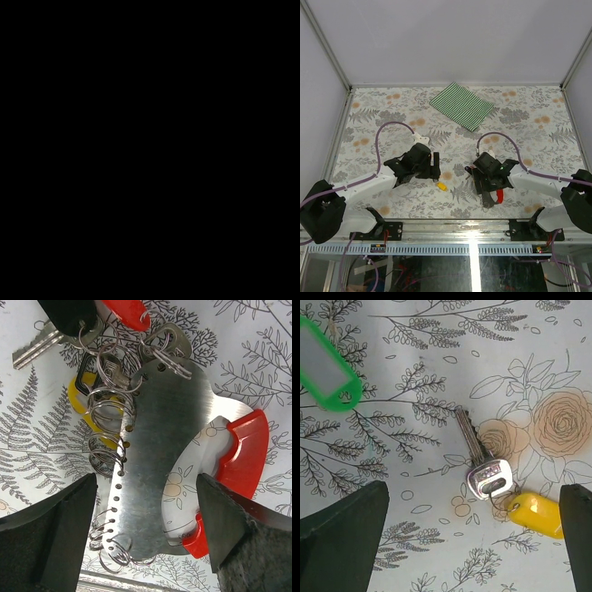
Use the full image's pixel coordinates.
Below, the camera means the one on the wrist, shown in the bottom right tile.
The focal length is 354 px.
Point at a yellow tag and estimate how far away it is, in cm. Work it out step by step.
Position in the image: (535, 513)
Opposite edges: (532, 529), (545, 497)
Size in the image = sqrt((545 - 532)^2 + (529 - 497)^2) = 35 px
Physical size: about 2.1 cm
Distance from the camera = focal length * physical size / size in the image = 354 * 2.1 / 35 = 21.2 cm
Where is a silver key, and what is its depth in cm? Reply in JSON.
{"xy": [480, 462], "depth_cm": 19.4}
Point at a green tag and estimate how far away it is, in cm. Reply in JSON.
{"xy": [316, 363], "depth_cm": 16.0}
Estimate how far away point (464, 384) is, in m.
0.183
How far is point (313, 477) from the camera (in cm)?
17.5
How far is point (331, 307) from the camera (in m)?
0.160
